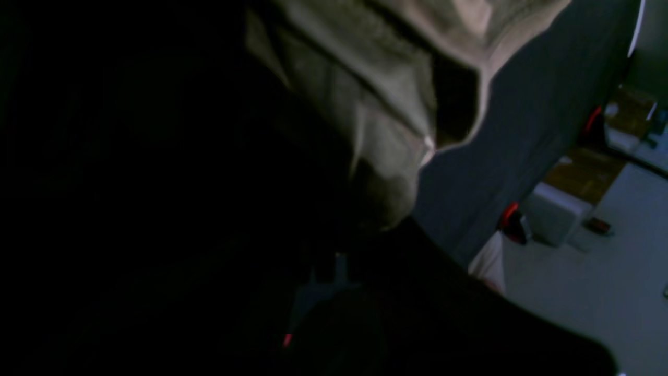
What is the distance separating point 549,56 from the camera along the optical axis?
252mm

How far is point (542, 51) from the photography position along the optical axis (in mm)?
234

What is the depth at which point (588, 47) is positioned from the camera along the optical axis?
324mm

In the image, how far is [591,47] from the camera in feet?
1.084

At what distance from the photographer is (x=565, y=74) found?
31.2cm
